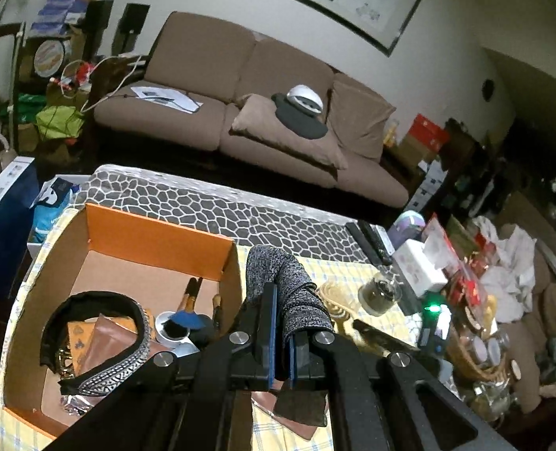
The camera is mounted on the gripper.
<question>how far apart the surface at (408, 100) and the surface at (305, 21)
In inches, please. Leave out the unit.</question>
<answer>47.6</answer>
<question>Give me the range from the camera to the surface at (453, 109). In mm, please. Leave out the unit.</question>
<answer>1962</answer>
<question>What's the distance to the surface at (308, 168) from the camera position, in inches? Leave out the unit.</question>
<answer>44.1</answer>
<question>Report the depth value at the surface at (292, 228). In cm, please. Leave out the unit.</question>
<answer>61.0</answer>
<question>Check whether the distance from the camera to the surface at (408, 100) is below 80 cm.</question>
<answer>nope</answer>
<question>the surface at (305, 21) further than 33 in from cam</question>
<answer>yep</answer>
